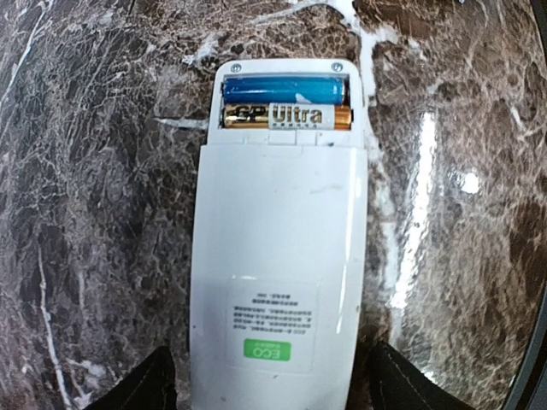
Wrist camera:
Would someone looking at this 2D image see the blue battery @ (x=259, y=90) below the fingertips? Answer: no
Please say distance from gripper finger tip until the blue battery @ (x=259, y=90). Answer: approximately 94 millimetres
